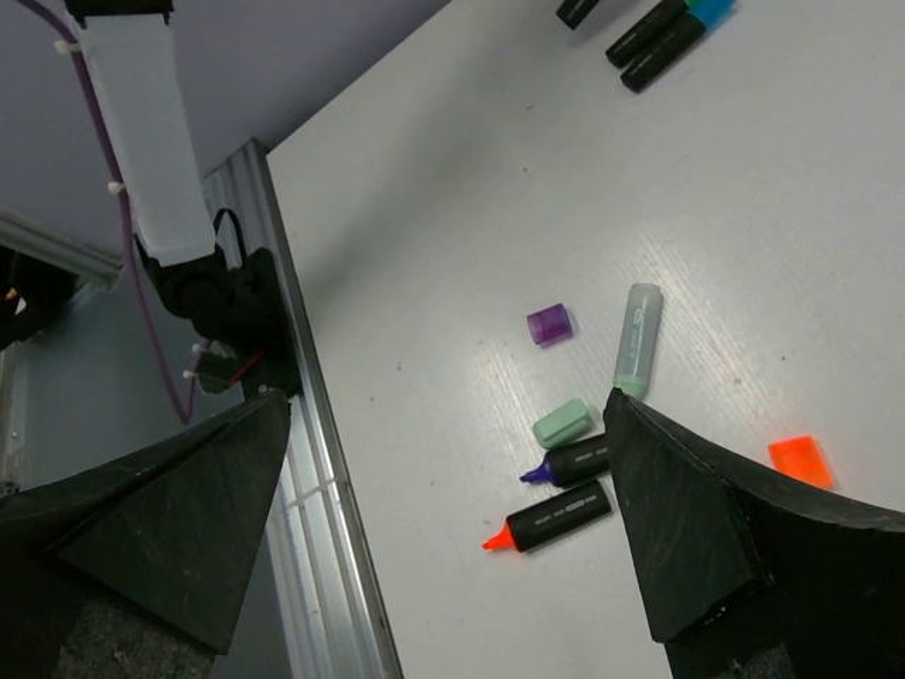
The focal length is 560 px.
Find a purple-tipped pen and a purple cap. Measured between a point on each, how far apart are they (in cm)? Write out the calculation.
Purple-tipped pen: at (573, 461), depth ≈ 39.5 cm
Purple cap: at (549, 326), depth ≈ 44.3 cm
Gap in the image plane ≈ 9.8 cm
Depth gap = 44.3 − 39.5 = 4.8 cm
Total distance = √(gap in the image plane² + depth gap²) = √(9.8² + 4.8²) = 10.9 cm
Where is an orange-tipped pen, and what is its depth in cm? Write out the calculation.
Pixel: (557, 519)
Opposite edges: (485, 549), (604, 493)
Size in the image = √((604 − 485)² + (549 − 493)²) = 132 px
True size ≈ 9.8 cm
Distance from the camera = focal length × true size / size in the image = 560 × 9.8 / 132 = 41.6 cm
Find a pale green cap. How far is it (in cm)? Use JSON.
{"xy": [563, 423], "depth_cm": 40.7}
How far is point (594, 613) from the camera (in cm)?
37.2
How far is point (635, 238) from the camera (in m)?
0.45
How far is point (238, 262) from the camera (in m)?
0.68
